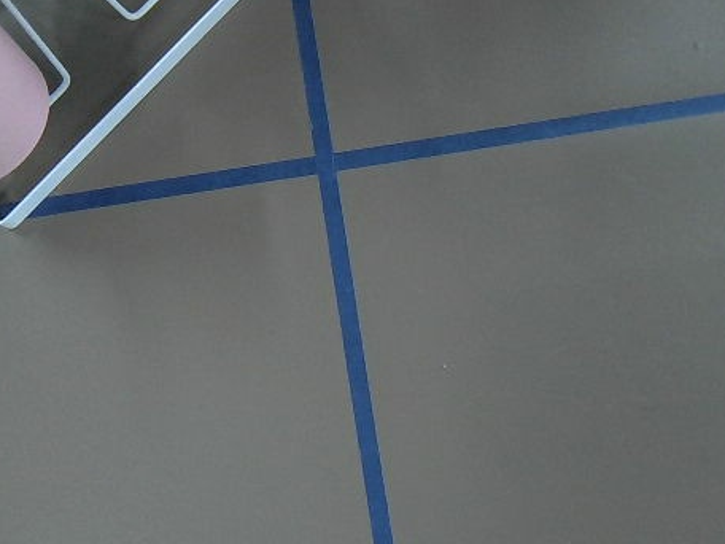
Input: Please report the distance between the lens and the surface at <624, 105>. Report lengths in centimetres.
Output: 39.8 cm
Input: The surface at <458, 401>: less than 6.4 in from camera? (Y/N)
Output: N
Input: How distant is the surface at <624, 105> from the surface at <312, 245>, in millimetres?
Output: 181 mm
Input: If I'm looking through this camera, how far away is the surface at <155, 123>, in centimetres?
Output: 39.4 cm
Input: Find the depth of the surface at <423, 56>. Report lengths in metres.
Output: 0.400 m
